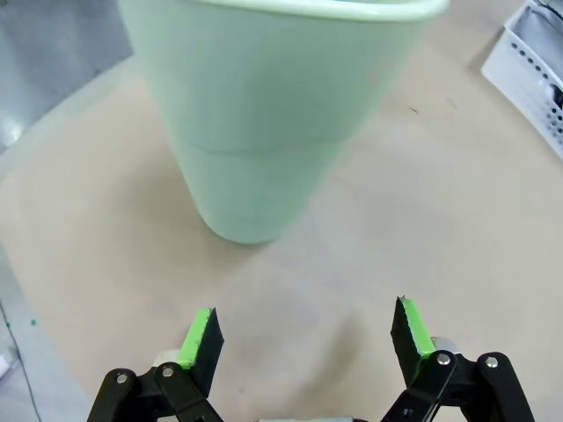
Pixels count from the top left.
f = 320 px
How far is the cup at (263, 105) from me, looking through this camera?
Seen from the camera, the cup at (263, 105) lies at a depth of 68 mm.
whats closer to the camera the point at (225, 334) or the point at (274, 96)
Looking at the point at (225, 334) and the point at (274, 96), the camera sits closer to the point at (274, 96).
Is the point at (196, 304) at a shallower depth than the point at (332, 180)? Yes or no?
yes
Tell me whether the point at (32, 166) is closer to the camera than the point at (379, 61). Yes or no?
no
How far away does the point at (486, 31) sit from the point where this was shot?
The depth of the point at (486, 31) is 356 mm.
